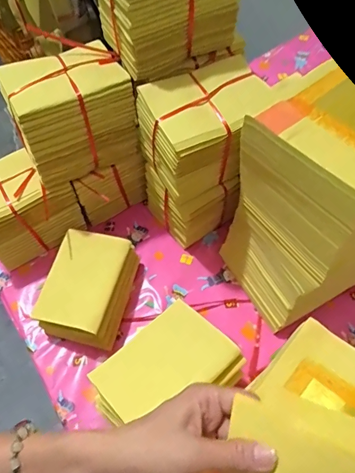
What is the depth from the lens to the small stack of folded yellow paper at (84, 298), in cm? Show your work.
Edge pixels: (104, 233), (68, 341)
Real size parallel to the image plane: about 18.4 cm
Size in pixels = sqrt((104 - 68)^2 + (341 - 233)^2) = 114 px
Focal length: about 400 px
Depth = focal length * real size / size in pixels = 400 * 18.4 / 114 = 64.6 cm
